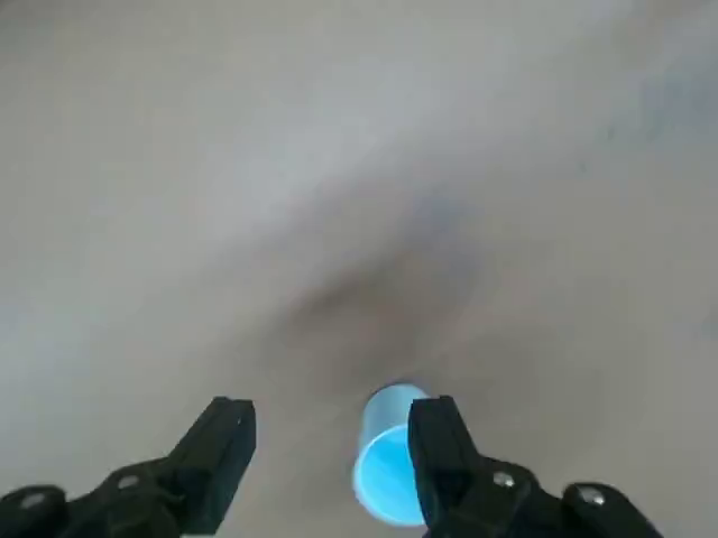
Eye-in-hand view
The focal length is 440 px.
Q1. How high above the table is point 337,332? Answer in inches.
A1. 0.0 inches

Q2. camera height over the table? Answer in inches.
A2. 13.2 inches

